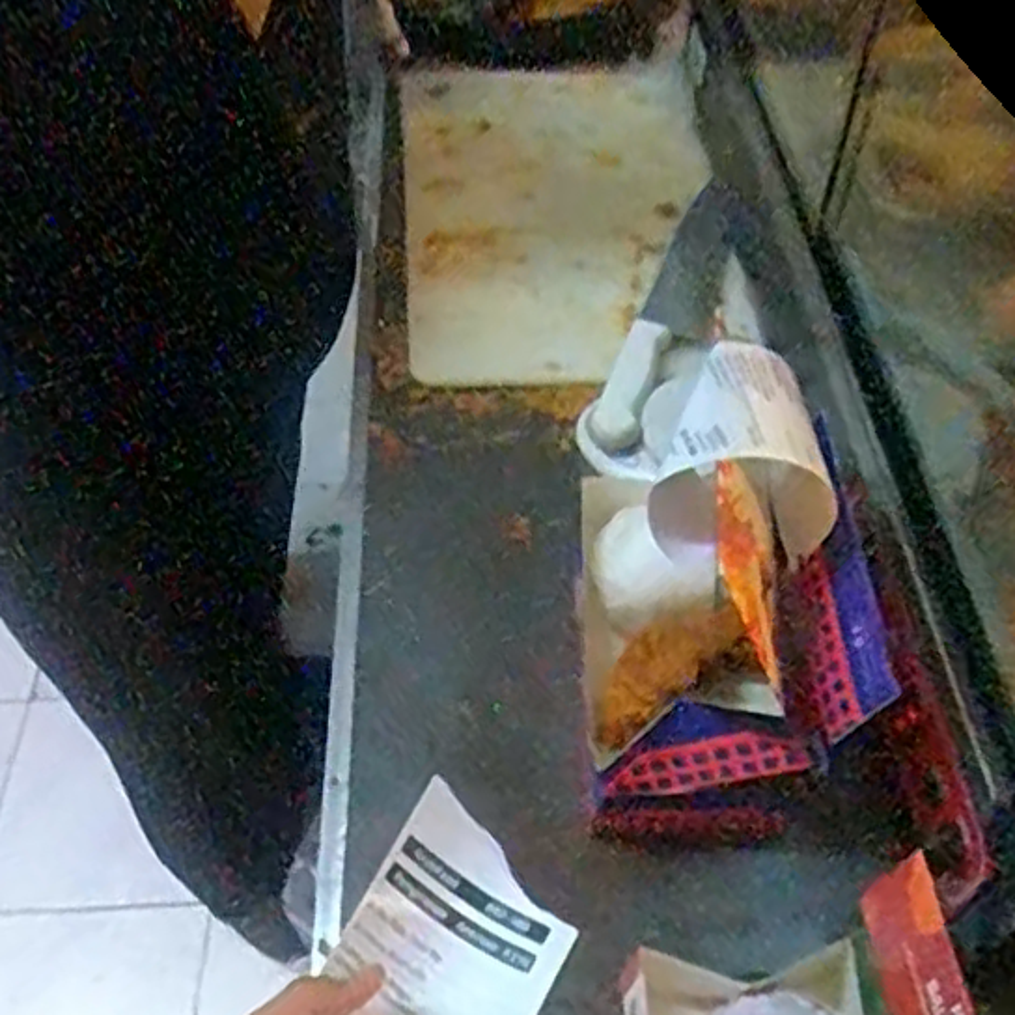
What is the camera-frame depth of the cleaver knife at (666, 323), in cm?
81.9
